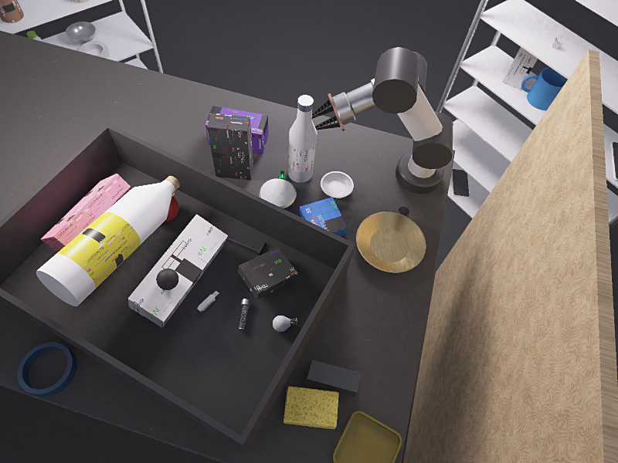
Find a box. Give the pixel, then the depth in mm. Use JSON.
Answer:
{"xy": [267, 272], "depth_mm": 912}

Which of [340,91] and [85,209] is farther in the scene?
[340,91]

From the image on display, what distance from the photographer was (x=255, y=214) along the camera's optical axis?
0.96 metres

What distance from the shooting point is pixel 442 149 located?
0.97 metres

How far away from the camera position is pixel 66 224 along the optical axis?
2.821 feet

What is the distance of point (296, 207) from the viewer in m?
1.06

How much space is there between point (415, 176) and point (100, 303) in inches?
29.09

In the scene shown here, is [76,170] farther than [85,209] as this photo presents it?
Yes

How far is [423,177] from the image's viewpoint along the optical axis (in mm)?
1078

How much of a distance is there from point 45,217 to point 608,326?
1002mm

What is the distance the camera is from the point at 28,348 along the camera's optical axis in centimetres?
85.8

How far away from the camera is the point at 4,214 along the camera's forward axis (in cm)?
100.1

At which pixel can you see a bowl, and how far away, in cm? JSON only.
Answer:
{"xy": [337, 184], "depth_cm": 109.4}

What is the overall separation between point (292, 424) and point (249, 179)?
551 mm

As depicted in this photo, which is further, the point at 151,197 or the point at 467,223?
the point at 467,223

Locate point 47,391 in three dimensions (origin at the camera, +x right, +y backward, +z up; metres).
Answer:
(-0.455, -0.799, -0.279)

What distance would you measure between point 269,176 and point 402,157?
1.065ft

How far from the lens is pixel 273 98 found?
214.4 centimetres

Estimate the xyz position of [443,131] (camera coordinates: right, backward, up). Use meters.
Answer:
(0.285, -0.978, 0.213)

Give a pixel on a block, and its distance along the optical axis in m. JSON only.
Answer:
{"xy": [333, 378], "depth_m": 0.828}
